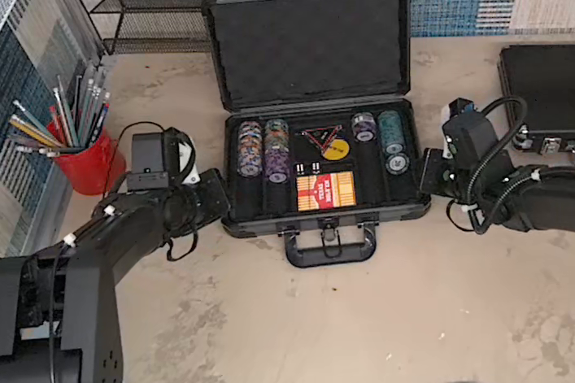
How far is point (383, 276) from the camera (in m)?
0.93
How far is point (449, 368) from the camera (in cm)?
84.1
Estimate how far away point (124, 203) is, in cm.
67.9
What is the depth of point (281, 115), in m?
1.08
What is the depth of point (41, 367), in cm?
46.0
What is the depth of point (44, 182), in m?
1.08
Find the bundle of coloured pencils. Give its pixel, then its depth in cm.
(76, 119), 97.8 cm
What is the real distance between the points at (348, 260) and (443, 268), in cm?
14.5
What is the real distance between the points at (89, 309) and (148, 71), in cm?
78.7
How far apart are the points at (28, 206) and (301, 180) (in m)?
0.46
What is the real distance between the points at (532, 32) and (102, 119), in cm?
83.3
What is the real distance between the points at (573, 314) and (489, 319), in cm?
12.1
